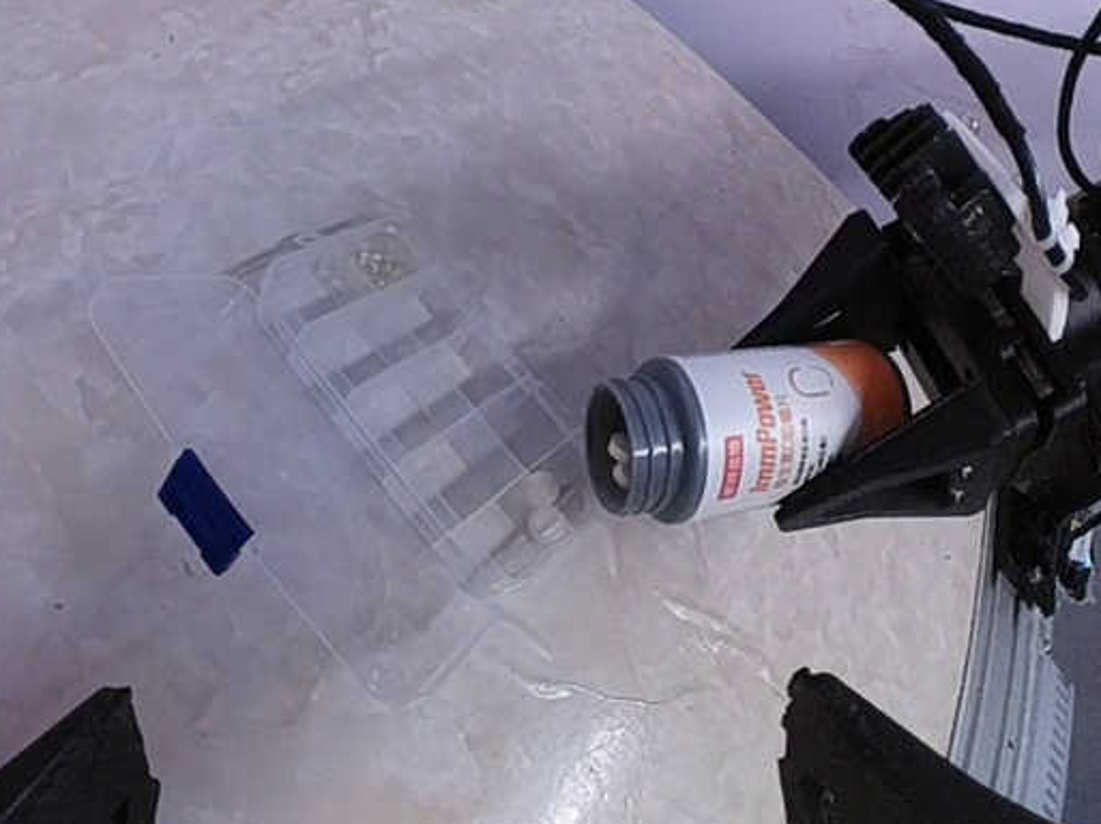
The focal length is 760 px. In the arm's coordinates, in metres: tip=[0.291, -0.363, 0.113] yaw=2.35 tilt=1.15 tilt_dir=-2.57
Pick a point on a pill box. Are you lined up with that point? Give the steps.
Pill box: at (410, 410)
Spot straight below the gripper: (290, 784)
Gap right in the image ≈ 0.031 m
Gap up in the image ≈ 0.121 m
Image right, in the arm's axes = (cos(yaw), sin(yaw)) = (cos(2.35), sin(2.35)) = (-0.703, 0.711)
Image up, in the arm's axes = (-sin(yaw), cos(yaw)) = (-0.711, -0.703)
Move = gap right * image right + gap up * image up = 0.031 * (-0.703, 0.711) + 0.121 * (-0.711, -0.703) = (-0.108, -0.063) m
New position = tip + move = (0.291, -0.363) + (-0.108, -0.063) = (0.183, -0.426) m
Length of the move = sqrt((-0.108)^2 + (-0.063)^2) = 0.125 m
Lined up (within 0.02 m)? 0.125 >= 0.02, so no
